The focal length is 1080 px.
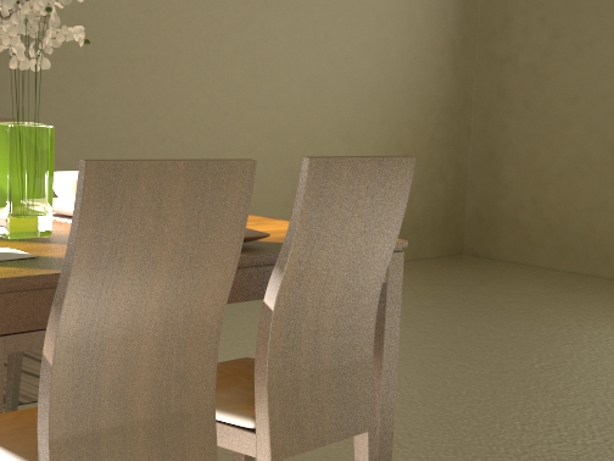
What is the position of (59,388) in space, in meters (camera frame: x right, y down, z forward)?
(-0.41, 0.26, 1.79)

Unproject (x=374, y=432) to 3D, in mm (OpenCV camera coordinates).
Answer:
(155, 460, 2467)

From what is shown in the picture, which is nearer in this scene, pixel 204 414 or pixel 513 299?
pixel 204 414

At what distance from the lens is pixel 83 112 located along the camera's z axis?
5.72 meters

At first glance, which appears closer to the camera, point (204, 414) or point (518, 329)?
point (204, 414)

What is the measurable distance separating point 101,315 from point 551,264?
20.7 feet

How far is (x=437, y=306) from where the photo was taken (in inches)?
240

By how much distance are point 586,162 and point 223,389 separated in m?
5.61

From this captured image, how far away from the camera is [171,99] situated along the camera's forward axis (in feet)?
20.1

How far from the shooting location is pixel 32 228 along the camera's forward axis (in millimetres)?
2411

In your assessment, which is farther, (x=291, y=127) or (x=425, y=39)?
(x=425, y=39)

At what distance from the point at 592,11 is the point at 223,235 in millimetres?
6085

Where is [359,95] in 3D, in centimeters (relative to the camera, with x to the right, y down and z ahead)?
(36, -90, 724)

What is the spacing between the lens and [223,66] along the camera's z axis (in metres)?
6.36

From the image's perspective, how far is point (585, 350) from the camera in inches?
203

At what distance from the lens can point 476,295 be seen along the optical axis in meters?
6.52

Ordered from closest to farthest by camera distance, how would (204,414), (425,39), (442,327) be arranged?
1. (204,414)
2. (442,327)
3. (425,39)

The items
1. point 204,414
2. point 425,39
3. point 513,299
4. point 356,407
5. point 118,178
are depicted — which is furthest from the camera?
point 425,39

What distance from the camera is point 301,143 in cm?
690

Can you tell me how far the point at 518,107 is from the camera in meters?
7.88

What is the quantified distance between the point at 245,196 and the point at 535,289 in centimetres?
519

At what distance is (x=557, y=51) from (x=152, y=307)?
626 cm

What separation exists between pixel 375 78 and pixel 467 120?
3.63 ft
